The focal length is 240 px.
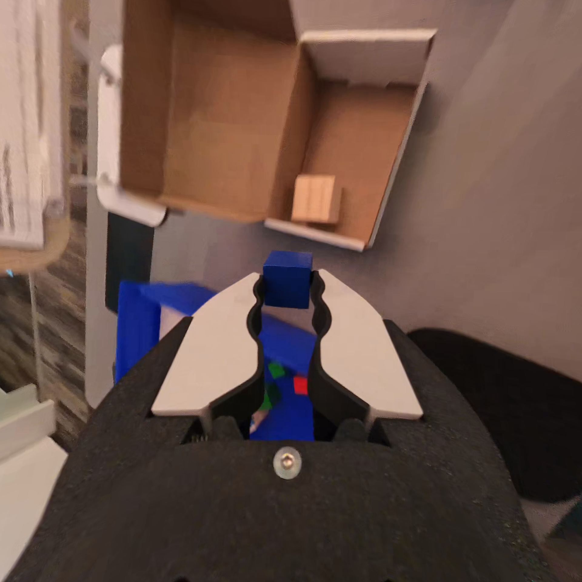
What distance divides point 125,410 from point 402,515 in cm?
6.5

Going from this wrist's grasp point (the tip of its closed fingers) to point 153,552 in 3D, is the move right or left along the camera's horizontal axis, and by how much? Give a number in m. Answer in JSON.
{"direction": "left", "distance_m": 0.020}

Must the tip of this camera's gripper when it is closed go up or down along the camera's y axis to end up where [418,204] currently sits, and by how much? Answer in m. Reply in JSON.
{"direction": "up", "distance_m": 0.076}

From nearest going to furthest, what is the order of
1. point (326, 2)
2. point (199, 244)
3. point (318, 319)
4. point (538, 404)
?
point (318, 319) < point (538, 404) < point (326, 2) < point (199, 244)

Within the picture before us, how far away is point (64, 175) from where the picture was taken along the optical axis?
0.240m

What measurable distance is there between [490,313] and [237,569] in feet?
0.897

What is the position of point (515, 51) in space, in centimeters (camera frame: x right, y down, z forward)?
(17.7, -18.9, 19.3)

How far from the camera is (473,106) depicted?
0.682 feet

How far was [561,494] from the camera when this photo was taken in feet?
0.708

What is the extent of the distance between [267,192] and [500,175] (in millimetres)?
205

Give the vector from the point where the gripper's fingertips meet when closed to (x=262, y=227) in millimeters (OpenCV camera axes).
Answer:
(-35, -72, 166)

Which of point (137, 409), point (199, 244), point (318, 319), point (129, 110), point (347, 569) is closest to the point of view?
point (347, 569)

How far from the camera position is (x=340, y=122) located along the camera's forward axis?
0.250m

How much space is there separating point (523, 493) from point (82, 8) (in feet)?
2.632

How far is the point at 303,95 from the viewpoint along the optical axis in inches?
9.13

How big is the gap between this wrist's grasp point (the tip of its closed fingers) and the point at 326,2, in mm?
291

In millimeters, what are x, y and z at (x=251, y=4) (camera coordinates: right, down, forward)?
(-29, -212, 180)

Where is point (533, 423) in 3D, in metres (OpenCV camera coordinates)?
(0.215, 0.117, 0.216)

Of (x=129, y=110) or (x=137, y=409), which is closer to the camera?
(x=137, y=409)

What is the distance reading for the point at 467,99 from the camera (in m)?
0.209

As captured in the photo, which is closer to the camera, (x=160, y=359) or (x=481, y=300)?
(x=160, y=359)

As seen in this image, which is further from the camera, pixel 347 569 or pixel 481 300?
pixel 481 300

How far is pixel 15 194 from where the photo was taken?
0.229 m

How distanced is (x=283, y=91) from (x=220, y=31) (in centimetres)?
6.5

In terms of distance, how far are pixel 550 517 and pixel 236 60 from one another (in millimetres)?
511

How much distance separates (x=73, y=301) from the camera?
6.300 ft

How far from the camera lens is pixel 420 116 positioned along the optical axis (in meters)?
0.225
